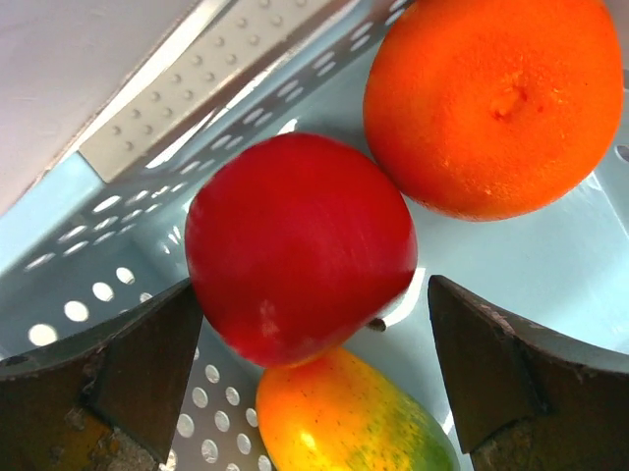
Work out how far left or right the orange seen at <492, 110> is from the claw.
4.9 centimetres right
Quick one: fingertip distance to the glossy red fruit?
4.6 centimetres
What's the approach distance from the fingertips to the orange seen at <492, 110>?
1.1 centimetres
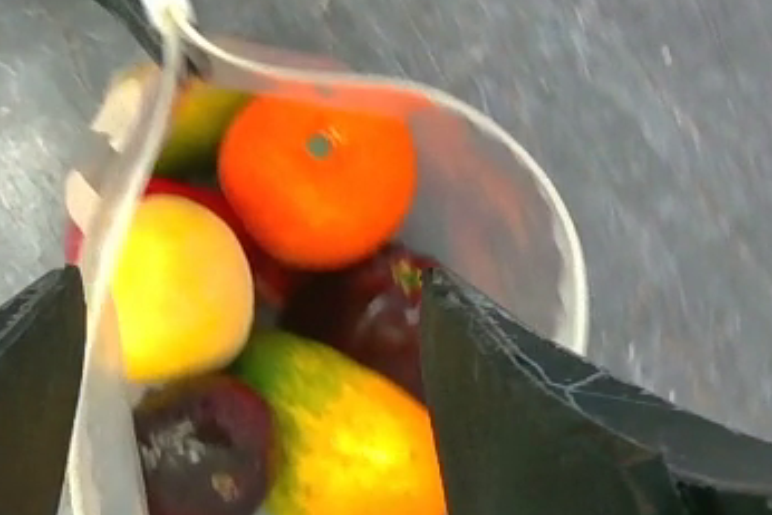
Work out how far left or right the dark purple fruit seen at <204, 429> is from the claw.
1.5 centimetres left
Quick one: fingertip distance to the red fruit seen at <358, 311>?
22.1 centimetres
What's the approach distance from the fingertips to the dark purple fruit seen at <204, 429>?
2.9 centimetres
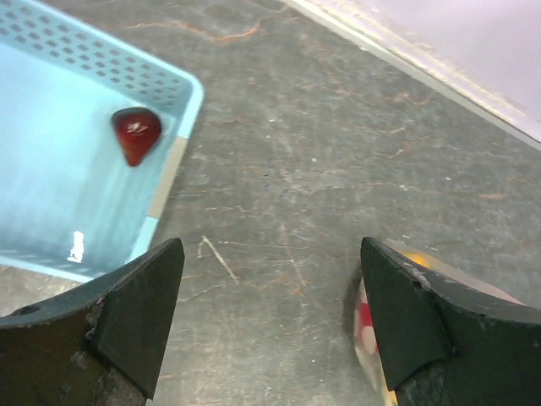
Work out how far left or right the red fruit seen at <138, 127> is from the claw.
13.4 centimetres left
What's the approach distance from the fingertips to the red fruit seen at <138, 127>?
18.9 centimetres
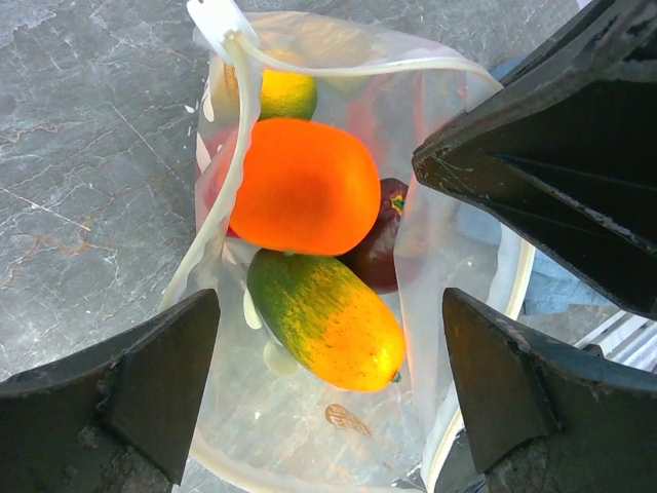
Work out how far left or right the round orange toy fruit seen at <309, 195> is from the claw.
0.9 centimetres left
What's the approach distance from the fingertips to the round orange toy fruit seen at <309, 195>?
5.2 centimetres
